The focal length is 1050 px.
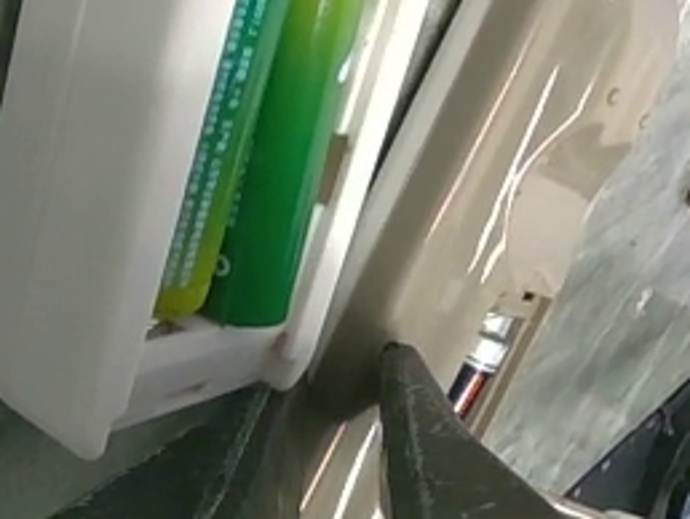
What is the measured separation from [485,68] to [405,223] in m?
0.024

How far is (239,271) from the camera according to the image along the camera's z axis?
105 mm

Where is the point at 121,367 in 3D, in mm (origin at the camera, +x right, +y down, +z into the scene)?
(-20, 10, 94)

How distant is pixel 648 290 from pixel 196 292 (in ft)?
0.751

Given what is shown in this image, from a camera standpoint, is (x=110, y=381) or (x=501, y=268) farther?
(x=501, y=268)

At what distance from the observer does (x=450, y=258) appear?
148 millimetres

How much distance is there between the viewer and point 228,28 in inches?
3.33

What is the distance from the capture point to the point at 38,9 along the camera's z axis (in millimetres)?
89

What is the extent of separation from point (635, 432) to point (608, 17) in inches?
10.14

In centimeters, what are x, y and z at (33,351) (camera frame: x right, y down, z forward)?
(-2.8, 0.8, 9.6)

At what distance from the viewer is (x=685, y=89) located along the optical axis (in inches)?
9.76

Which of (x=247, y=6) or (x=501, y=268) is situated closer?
(x=247, y=6)

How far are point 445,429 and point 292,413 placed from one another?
2.9 centimetres

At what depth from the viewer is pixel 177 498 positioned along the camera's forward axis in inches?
3.53

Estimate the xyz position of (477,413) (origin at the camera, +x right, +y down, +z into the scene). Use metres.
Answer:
(0.022, 0.026, 0.174)

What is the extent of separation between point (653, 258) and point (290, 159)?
8.27 inches

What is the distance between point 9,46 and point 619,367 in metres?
0.255

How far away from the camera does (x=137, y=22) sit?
8.3 centimetres

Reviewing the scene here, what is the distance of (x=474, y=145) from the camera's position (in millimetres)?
145

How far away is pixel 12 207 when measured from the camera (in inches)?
3.71

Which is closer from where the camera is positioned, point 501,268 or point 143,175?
point 143,175
